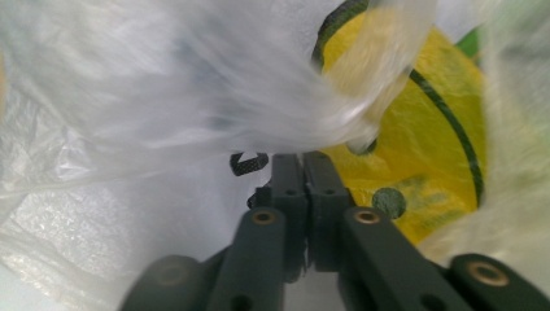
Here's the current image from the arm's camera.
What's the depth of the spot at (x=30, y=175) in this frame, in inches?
about 5.9 in
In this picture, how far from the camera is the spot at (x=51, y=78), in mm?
about 180 mm
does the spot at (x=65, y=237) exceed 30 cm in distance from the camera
nope
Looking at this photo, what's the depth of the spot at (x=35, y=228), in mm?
about 137 mm
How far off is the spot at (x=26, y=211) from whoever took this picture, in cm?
about 14.0 cm
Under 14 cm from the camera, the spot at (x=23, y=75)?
nope
